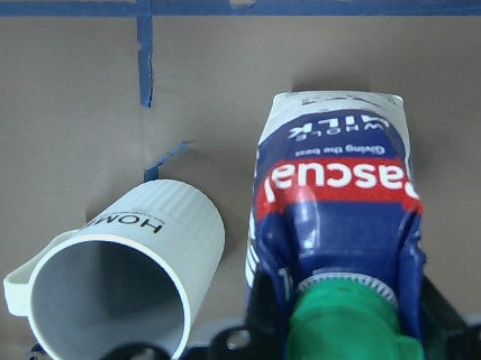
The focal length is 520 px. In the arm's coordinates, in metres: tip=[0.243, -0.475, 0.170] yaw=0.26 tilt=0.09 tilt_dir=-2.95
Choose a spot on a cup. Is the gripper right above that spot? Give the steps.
Cup: pixel (79, 283)
Spot straight below the gripper: (338, 290)
Gap right in the image ≈ -0.153 m
Gap up in the image ≈ -0.057 m
Image right, in the arm's axes = (cos(yaw), sin(yaw)) = (cos(0.26), sin(0.26)) = (0.966, 0.257)
Image up, in the arm's axes = (-sin(yaw), cos(yaw)) = (-0.257, 0.966)
Move = gap right × image right + gap up × image up = -0.153 × (0.966, 0.257) + (-0.057) × (-0.257, 0.966) = (-0.133, -0.094) m
New position = tip + move = (0.243, -0.475) + (-0.133, -0.094) = (0.110, -0.569) m
Distance to move = √((-0.133)² + (-0.094)²) = 0.163 m
Lined up (within 0.02 m)? 0.163 ≥ 0.02, so no
